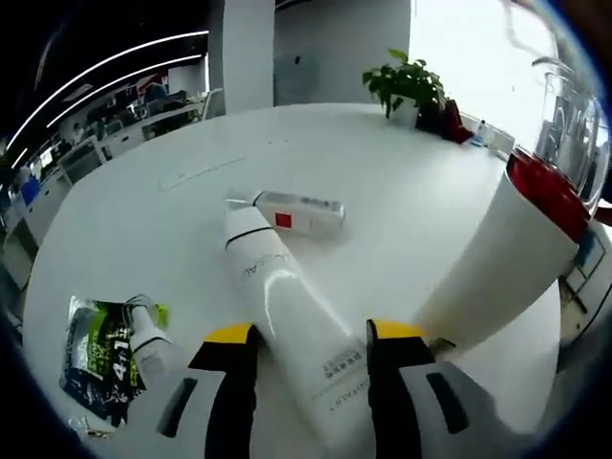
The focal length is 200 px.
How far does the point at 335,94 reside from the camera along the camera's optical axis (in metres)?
2.344

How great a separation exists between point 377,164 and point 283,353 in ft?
1.068

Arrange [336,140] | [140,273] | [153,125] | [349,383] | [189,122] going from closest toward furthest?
[349,383]
[140,273]
[336,140]
[153,125]
[189,122]

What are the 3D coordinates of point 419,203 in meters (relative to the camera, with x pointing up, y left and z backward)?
(0.036, -0.149, -0.245)

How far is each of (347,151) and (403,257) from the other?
0.271 m

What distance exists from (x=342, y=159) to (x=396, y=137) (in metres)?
0.307

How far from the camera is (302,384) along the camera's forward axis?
86mm

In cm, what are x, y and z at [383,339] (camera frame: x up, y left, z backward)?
(-5.1, -3.4, -7.8)

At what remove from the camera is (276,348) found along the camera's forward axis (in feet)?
0.333

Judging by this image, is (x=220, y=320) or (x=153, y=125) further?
(x=153, y=125)

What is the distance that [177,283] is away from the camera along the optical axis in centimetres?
14.2

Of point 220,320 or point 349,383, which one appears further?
point 220,320

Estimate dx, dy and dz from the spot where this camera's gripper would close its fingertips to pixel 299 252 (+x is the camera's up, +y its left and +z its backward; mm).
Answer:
(30, 6, -51)

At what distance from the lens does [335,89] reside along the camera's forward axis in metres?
2.304

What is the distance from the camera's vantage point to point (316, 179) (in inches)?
10.96

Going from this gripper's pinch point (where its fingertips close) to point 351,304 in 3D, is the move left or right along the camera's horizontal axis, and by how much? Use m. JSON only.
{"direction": "right", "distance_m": 0.033}

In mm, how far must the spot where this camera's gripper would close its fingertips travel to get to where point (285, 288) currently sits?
20

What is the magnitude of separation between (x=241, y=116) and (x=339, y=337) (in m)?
0.856

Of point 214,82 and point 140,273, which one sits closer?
point 140,273

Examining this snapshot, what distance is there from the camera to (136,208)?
223 mm

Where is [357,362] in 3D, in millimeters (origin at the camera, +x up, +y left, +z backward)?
(-74, -26, -92)

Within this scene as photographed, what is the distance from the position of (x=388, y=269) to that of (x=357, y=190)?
128 mm

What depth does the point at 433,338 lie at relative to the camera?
79 millimetres

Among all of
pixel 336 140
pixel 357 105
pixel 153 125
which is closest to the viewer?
pixel 336 140

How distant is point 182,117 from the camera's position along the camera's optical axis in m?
2.215

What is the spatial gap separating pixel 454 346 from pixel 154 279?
0.228m

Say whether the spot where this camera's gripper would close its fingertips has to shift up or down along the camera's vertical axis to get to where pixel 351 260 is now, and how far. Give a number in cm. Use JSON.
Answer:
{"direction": "up", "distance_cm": 2.4}
